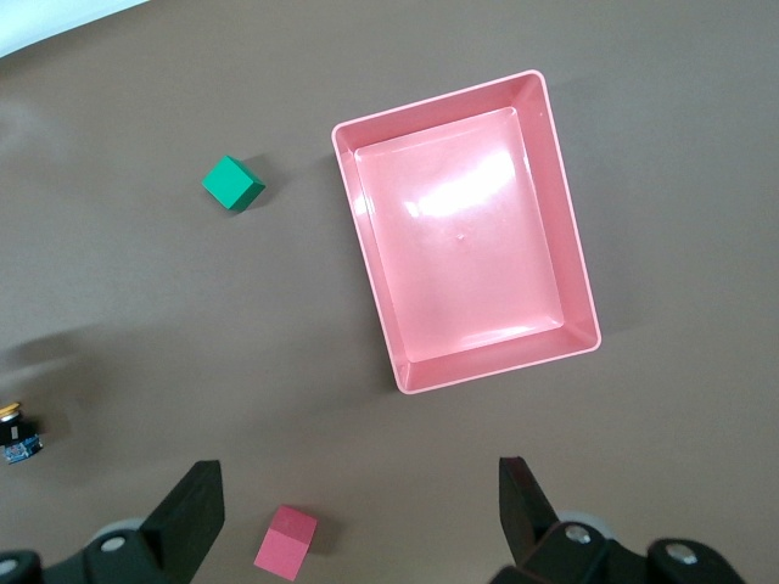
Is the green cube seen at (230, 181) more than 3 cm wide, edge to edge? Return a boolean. true
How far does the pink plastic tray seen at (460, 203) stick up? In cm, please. 7.8 cm
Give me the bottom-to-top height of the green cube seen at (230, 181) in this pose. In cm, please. 5.0 cm
